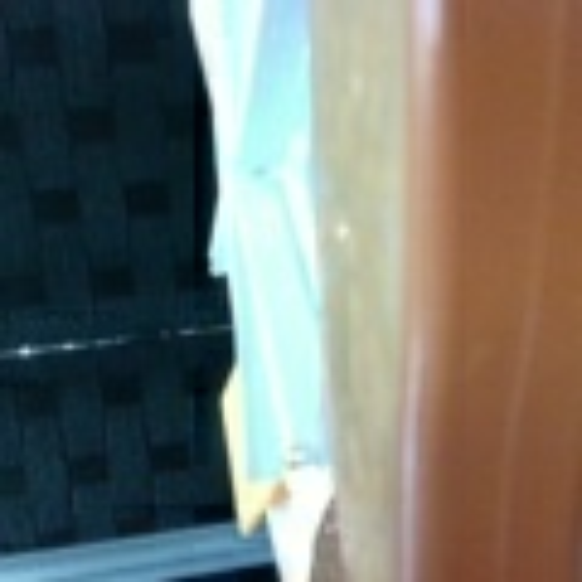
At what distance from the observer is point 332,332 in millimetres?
90

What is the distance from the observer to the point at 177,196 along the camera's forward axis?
24.70 inches

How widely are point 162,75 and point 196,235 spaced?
0.443ft

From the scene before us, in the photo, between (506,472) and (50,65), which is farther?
(50,65)

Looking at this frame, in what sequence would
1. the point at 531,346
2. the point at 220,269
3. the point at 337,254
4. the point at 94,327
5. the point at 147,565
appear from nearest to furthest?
the point at 531,346, the point at 337,254, the point at 220,269, the point at 147,565, the point at 94,327

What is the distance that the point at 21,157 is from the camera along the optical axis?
1.910ft

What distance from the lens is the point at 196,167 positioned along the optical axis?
24.50 inches

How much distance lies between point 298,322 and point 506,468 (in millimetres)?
105

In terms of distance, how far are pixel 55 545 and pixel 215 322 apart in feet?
0.857

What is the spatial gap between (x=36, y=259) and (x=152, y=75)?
0.593ft

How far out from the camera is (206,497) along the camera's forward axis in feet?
2.384

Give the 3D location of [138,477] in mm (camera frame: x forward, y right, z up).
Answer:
(702, -168, -156)

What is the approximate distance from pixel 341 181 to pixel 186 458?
26.33 inches

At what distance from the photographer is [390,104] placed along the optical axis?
4.3cm

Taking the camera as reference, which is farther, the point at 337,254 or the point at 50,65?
the point at 50,65

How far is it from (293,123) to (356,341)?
0.100m

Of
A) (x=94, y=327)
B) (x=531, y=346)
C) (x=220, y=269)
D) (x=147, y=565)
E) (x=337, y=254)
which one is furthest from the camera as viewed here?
(x=94, y=327)

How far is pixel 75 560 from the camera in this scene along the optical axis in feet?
1.710

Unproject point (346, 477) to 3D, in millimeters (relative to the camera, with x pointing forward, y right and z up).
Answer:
(83, 4, -19)

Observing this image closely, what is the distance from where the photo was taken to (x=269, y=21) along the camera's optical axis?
4.83 inches

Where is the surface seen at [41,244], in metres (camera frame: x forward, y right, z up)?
(0.615, -0.227, 0.057)

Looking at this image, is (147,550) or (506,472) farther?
(147,550)

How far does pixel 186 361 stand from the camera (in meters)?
0.685
